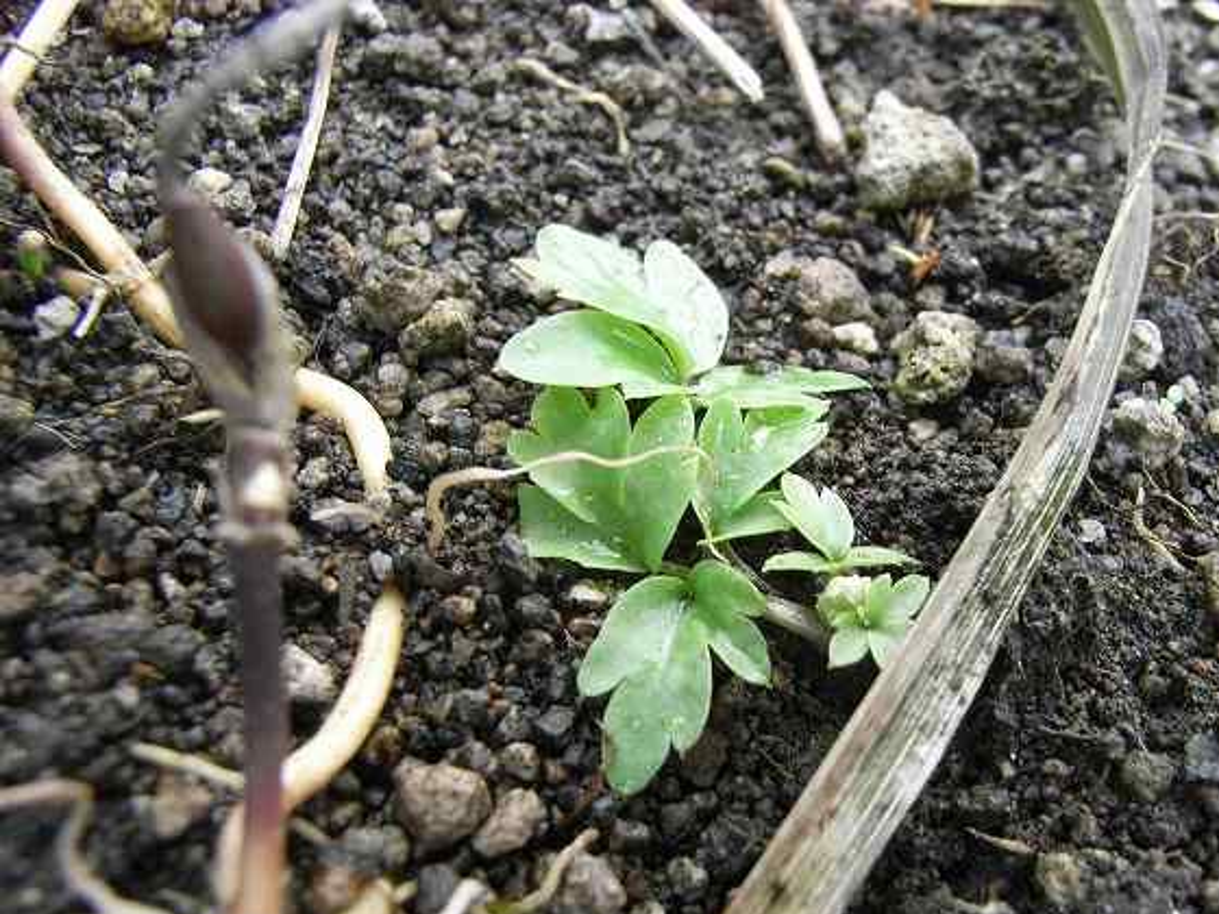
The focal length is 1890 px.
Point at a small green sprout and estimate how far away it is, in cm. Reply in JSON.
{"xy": [665, 464], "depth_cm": 17.5}
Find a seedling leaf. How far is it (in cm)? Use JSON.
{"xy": [638, 292], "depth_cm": 18.4}
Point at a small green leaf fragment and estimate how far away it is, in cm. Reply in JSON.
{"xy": [586, 351], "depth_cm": 17.9}
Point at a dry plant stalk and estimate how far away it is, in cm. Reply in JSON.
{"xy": [305, 146], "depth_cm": 19.4}
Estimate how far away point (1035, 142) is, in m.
0.216
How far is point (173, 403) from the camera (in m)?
0.174
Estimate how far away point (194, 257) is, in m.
0.136
